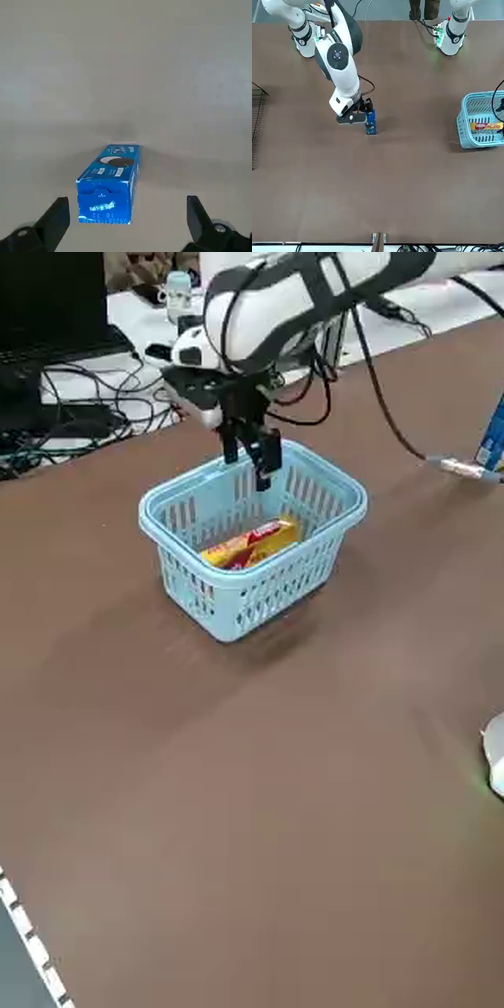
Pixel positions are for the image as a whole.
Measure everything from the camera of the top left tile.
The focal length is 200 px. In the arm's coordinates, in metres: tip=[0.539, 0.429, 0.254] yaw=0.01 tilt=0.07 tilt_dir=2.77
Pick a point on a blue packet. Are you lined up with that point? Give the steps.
Blue packet: pixel (110, 184)
Where the gripper would land: (145, 143)
Error right in the image ≈ -0.031 m
Error up in the image ≈ -0.017 m
Image right, in the arm's axes = (cos(yaw), sin(yaw)) = (cos(0.01), sin(0.01)) = (1.000, 0.010)
Image up, in the arm's axes = (-sin(yaw), cos(yaw)) = (-0.010, 1.000)
Move = error right * image right + error up * image up = -0.031 * (1.000, 0.010) + (-0.017) * (-0.010, 1.000) = (-0.031, -0.017) m
New position = tip + move = (0.539, 0.429) + (-0.031, -0.017) = (0.508, 0.412) m
Length of the move = sqrt((-0.031)^2 + (-0.017)^2) = 0.035 m
Lined up (within 0.02 m)? 0.035 >= 0.02, so no
